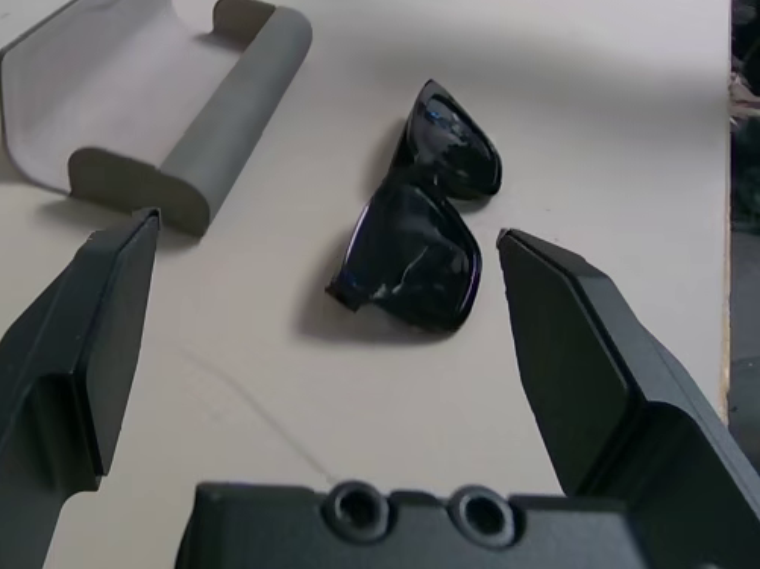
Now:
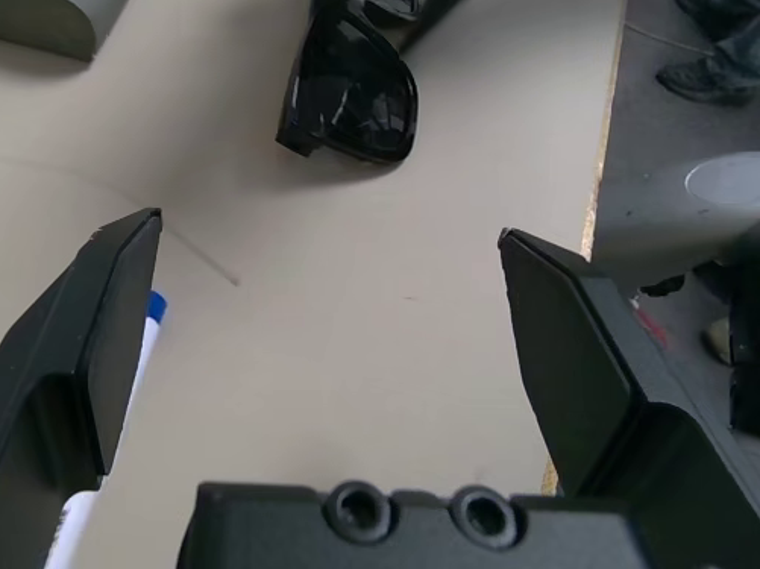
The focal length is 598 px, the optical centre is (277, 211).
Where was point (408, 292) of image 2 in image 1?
hidden
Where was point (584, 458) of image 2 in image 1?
on the gripper
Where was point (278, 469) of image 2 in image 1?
out of view
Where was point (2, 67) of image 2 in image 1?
hidden
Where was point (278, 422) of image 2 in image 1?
out of view
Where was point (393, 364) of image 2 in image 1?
out of view
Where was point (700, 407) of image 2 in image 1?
on the gripper
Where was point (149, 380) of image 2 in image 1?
out of view
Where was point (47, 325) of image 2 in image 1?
on the gripper
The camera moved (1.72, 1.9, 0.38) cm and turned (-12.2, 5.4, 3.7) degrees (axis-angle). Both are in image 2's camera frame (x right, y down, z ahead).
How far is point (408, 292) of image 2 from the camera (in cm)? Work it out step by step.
In image 1: hidden, so can't triangulate
Depth ≈ 19.1 cm
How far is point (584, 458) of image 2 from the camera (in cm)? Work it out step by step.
In image 1: it moves with the camera, so can't triangulate
Depth ≈ 8.7 cm
